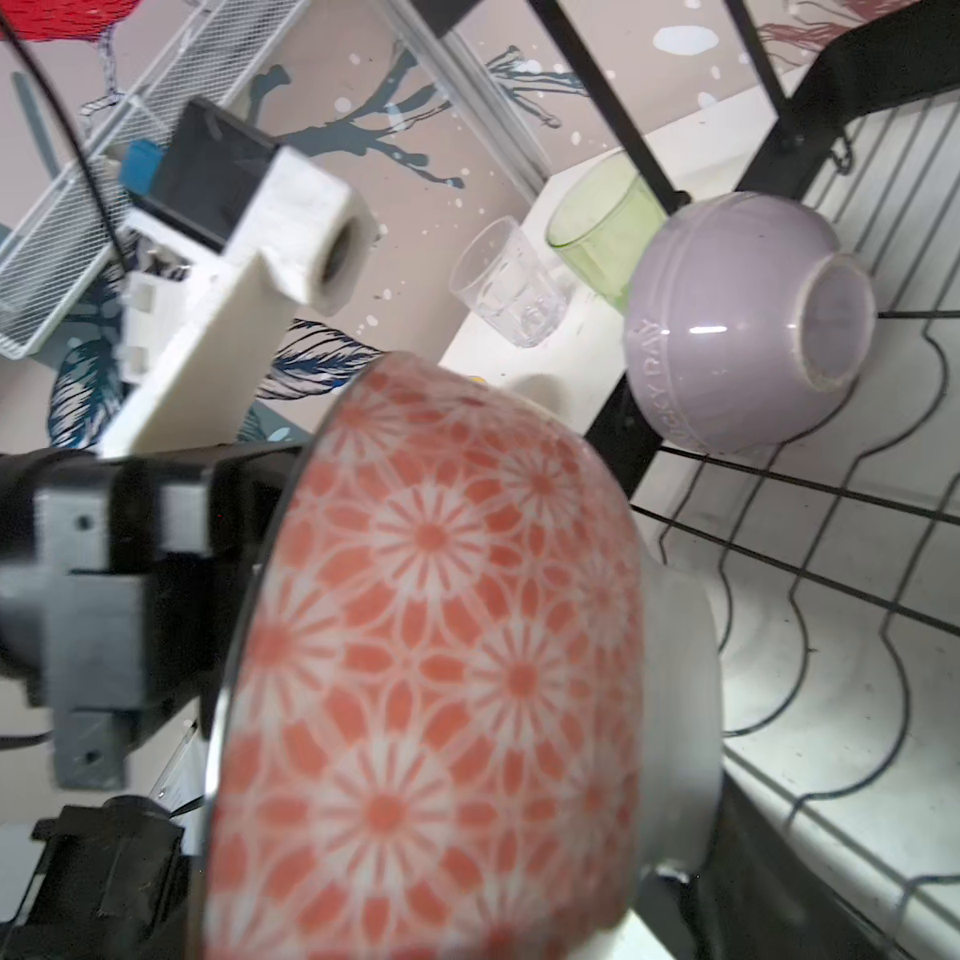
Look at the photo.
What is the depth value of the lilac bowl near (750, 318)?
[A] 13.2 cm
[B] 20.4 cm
B
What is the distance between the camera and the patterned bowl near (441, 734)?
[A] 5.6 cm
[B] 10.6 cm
A
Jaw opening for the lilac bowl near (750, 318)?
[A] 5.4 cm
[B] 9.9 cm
B
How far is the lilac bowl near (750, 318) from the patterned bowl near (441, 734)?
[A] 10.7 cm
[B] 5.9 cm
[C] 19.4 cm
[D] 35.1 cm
C
